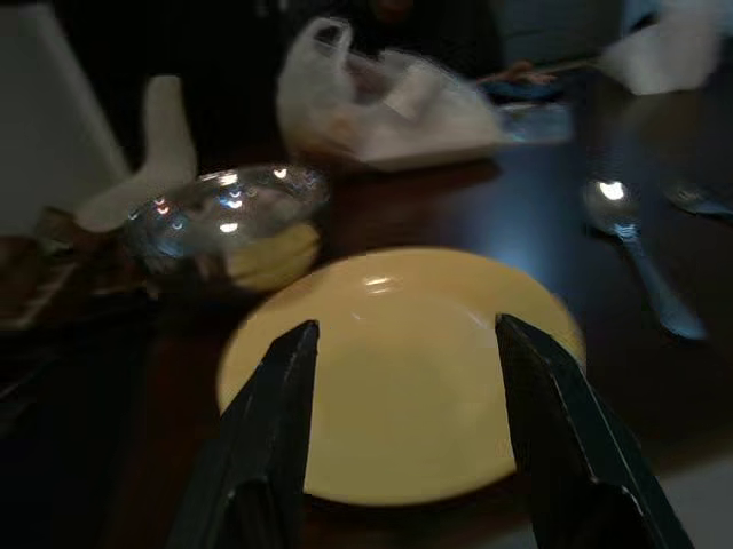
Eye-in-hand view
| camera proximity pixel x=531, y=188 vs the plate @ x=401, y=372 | plate @ x=401, y=372 |
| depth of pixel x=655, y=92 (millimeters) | 670 |
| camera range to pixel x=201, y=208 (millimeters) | 416 |
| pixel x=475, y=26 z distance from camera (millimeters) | 905 |
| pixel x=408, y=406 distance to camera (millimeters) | 259 |
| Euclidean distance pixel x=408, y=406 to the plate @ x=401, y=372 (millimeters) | 28 |
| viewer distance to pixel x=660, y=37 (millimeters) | 655 |
